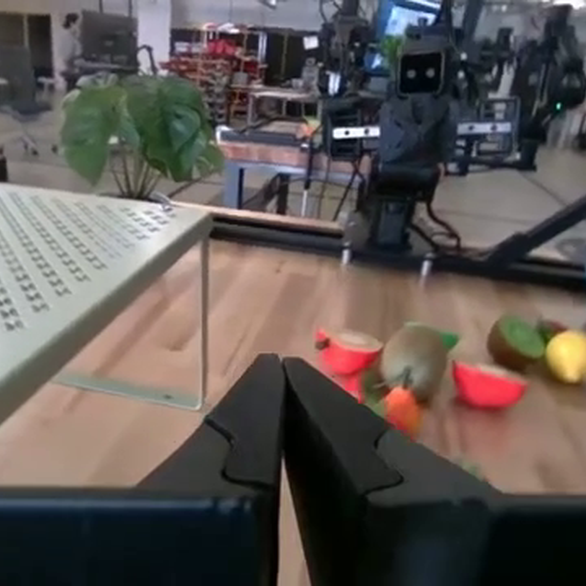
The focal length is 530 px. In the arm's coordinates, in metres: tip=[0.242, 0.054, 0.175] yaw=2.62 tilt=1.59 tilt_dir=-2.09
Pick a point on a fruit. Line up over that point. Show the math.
Fruit: pixel (420, 352)
Going straight down, the gripper lands at: (265, 513)
Gap right in the image ≈ 0.162 m
Gap up in the image ≈ 0.317 m
Image right, in the arm's axes = (cos(yaw), sin(yaw)) = (cos(2.62), sin(2.62)) = (-0.867, 0.498)
Image up, in the arm's axes = (-sin(yaw), cos(yaw)) = (-0.498, -0.867)
Move = gap right × image right + gap up × image up = 0.162 × (-0.867, 0.498) + 0.317 × (-0.498, -0.867) = (-0.298, -0.194) m
New position = tip + move = (0.242, 0.054) + (-0.298, -0.194) = (-0.056, -0.140) m
Length of the move = √((-0.298)² + (-0.194)²) = 0.356 m
Lined up to begin with (within 0.02 m)? 0.356 ≥ 0.02, so no
